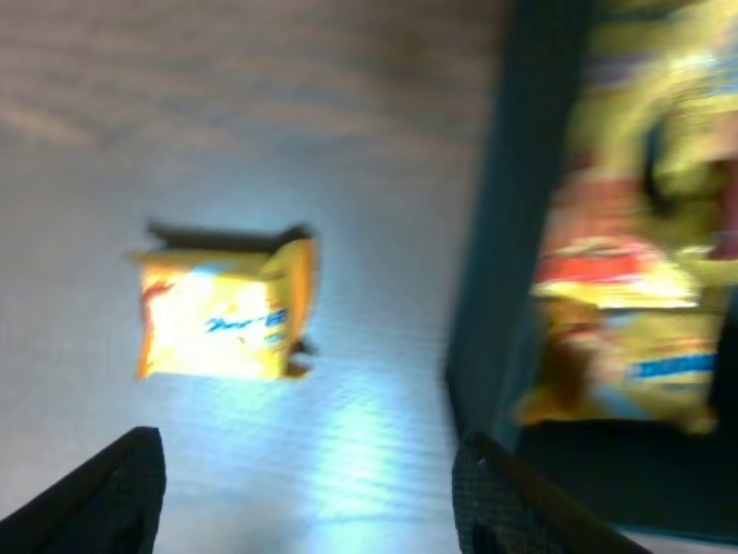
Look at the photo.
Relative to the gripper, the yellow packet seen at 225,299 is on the left.
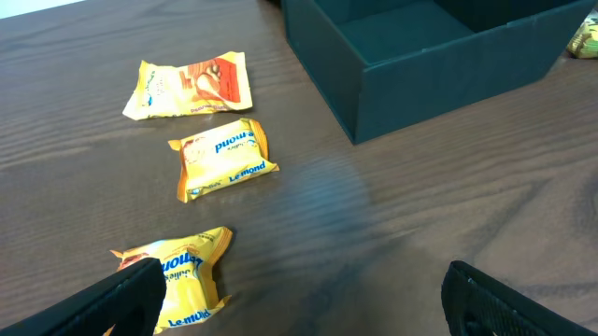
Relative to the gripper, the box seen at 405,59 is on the right.
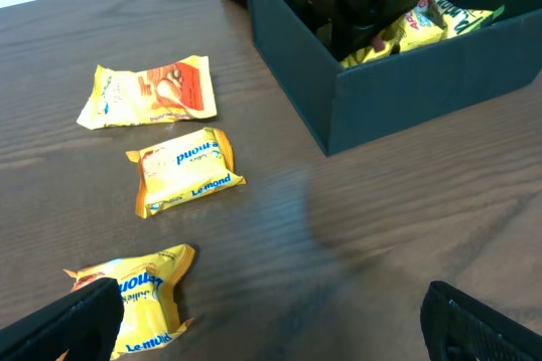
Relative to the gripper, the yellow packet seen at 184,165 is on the left.
